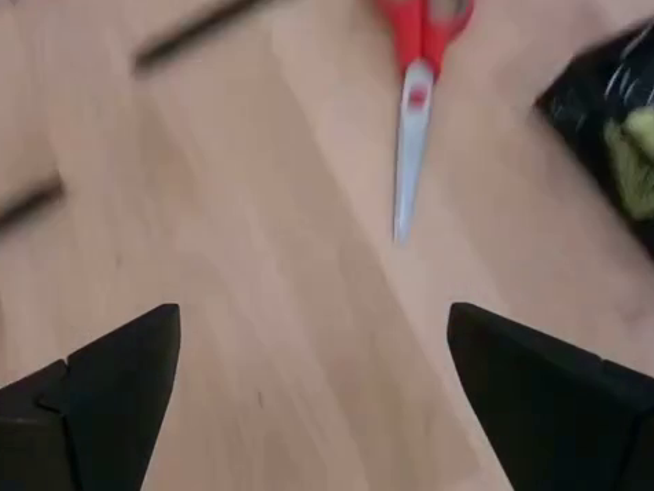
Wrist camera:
up or down, gripper frame, gripper line to the scissors located at (427, 24), how far
Up 8.6 cm.

Measured only along the gripper's pointing direction, how far away from the fingertips is the scissors located at (427, 24)?
18.7 cm.

Work out how far left or right the scissors located at (427, 24) is from the claw.
Right 8.0 cm.

